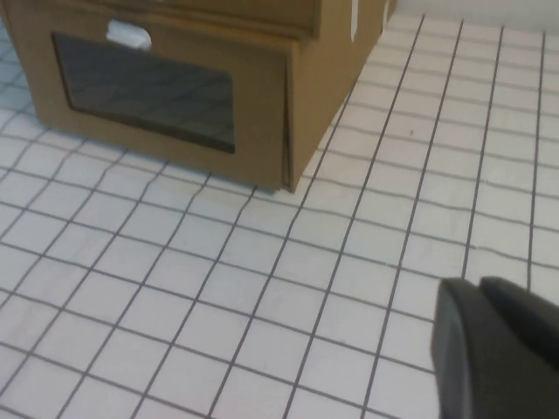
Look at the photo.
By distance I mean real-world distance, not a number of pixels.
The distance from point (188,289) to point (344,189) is seventeen centimetres.
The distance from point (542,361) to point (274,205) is forty centimetres.
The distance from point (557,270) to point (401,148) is eighteen centimetres.
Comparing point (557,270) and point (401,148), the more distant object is point (401,148).
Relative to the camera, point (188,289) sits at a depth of forty-two centimetres.
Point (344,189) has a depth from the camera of forty-nine centimetres.
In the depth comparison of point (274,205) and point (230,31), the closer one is point (230,31).
